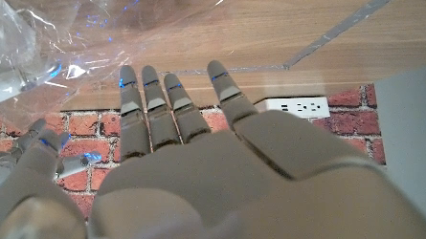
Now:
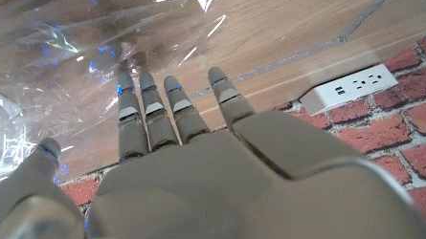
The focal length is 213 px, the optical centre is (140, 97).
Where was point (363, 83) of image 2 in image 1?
[304, 108]
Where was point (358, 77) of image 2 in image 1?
[302, 102]
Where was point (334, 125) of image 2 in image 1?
hidden
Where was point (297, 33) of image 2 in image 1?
[244, 52]
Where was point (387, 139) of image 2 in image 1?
hidden
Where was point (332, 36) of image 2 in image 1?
[276, 63]
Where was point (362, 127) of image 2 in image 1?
hidden
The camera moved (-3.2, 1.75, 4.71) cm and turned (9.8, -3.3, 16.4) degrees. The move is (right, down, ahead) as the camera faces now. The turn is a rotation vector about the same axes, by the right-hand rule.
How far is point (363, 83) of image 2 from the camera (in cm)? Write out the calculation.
Match in image 1: (304, 108)
Lens distortion: small
With the camera's turn undone = (304, 108) rotated by (-9.8, 3.3, -16.4) degrees = (327, 94)
Shift in x = 327 - 363 = -36 px
Pixels from centre = 327 - 140 = 187 px
Depth = (focal length * move right - pixels from centre * move ahead) / shift = (213 * (-3.2) - 187 * 4.71) / (-36) = (-681.6 - 880.77) / (-36) = -1562.37 / (-36) = 43.4 cm
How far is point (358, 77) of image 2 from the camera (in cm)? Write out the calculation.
Match in image 1: (302, 102)
Lens distortion: small
With the camera's turn undone = (302, 102) rotated by (-9.8, 3.3, -16.4) degrees = (322, 89)
Shift in x = 322 - 358 = -36 px
Pixels from centre = 322 - 140 = 182 px
Depth = (focal length * move right - pixels from centre * move ahead) / shift = (213 * (-3.2) - 182 * 4.71) / (-36) = (-681.6 - 857.22) / (-36) = -1538.82 / (-36) = 42.7 cm
